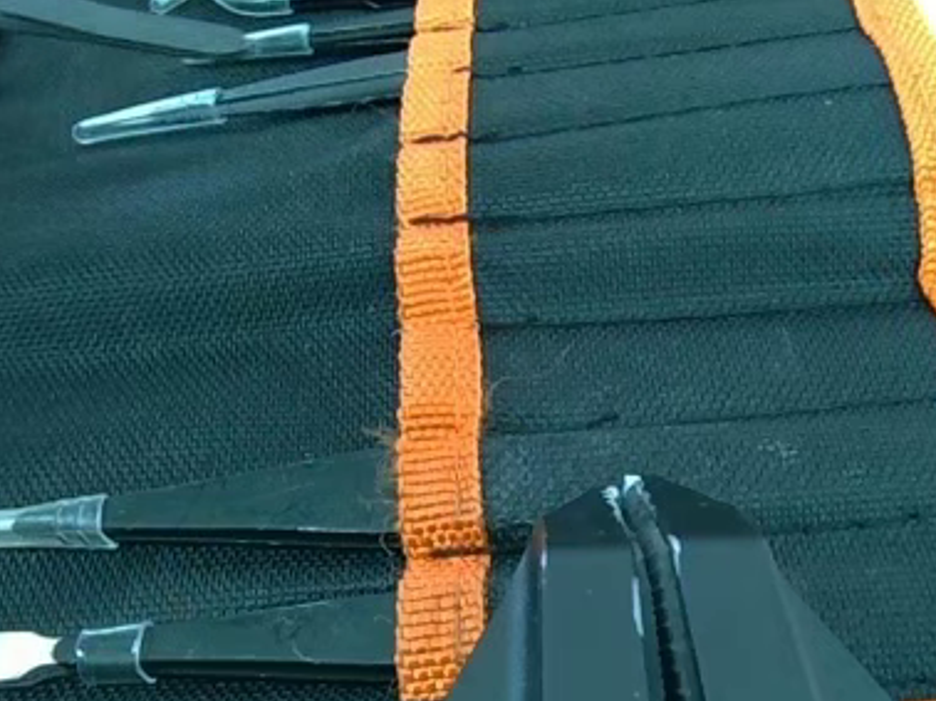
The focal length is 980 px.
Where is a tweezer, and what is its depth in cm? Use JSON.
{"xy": [360, 80], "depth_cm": 16.0}
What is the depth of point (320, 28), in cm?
17.0
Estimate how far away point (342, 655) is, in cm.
10.3
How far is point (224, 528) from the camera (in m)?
0.113
